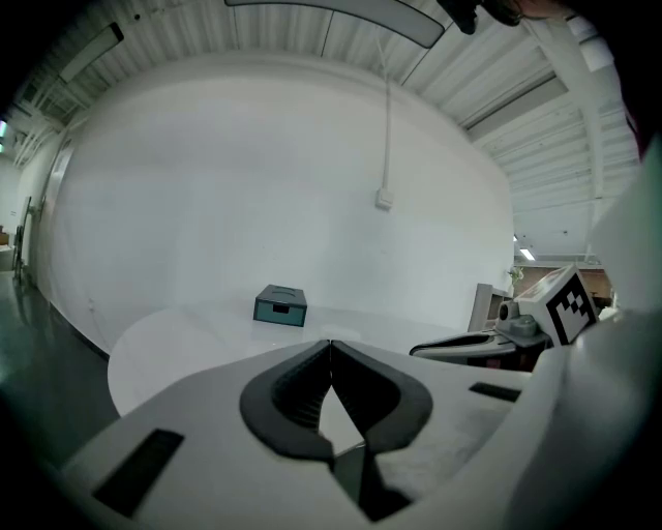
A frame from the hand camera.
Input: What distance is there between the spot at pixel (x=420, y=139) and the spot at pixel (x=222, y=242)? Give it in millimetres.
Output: Roughly 1381 millimetres in a straight line.
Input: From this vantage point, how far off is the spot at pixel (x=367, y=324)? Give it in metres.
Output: Around 0.582 metres.
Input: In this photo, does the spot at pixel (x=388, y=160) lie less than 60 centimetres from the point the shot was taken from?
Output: No.
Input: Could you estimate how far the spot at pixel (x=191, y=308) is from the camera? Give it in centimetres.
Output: Its depth is about 36.1 centimetres.
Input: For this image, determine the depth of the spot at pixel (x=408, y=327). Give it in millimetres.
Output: It's roughly 616 millimetres from the lens.
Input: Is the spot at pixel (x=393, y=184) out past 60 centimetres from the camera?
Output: Yes.
